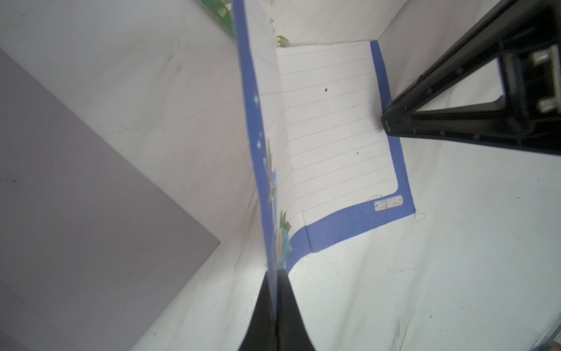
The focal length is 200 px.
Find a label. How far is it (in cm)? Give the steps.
Location: (388, 202)
Endpoints: (374, 207), (403, 199)
Apparent span = √((403 − 374)² + (207 − 199)²) = 30 px
Real span ≈ 2.4 cm
Depth = focal length × real span / apparent span = 200 × 2.4 / 30 = 16.0 cm
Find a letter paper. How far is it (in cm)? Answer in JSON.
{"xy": [334, 121], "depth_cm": 14.0}
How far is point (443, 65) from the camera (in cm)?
10.3
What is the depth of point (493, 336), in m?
0.176
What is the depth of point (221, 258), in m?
0.131
